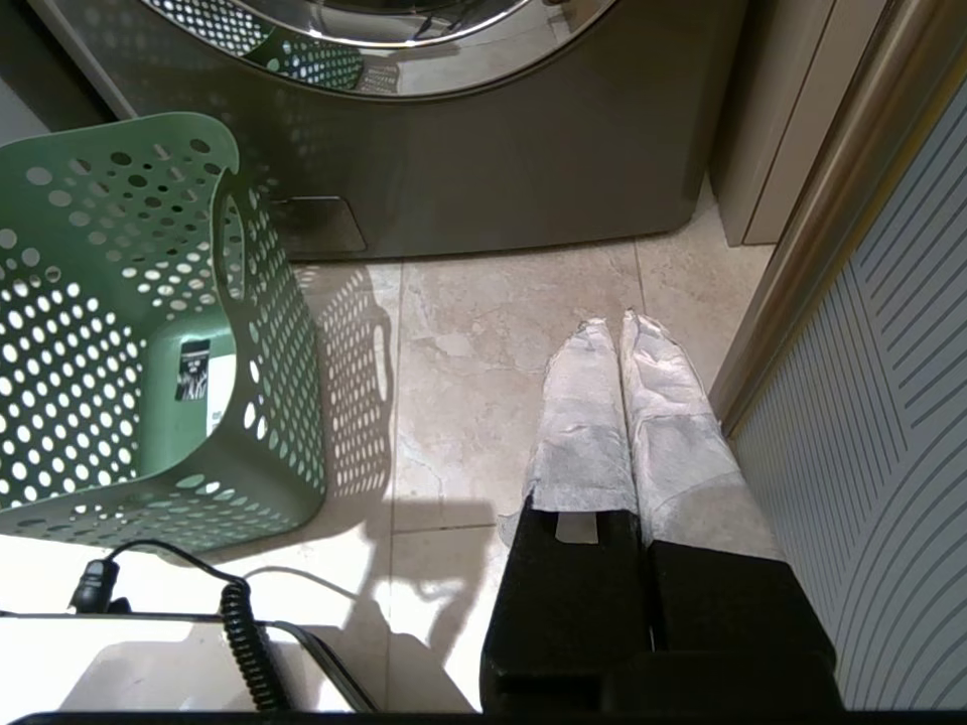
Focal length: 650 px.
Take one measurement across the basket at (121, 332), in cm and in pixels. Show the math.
True size ≈ 40.6 cm
Endpoints: (121, 122), (121, 542)
Size in the image = 542 - 122 = 420 px
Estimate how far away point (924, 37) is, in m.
0.204
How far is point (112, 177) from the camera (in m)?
0.671
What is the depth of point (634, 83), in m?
0.685
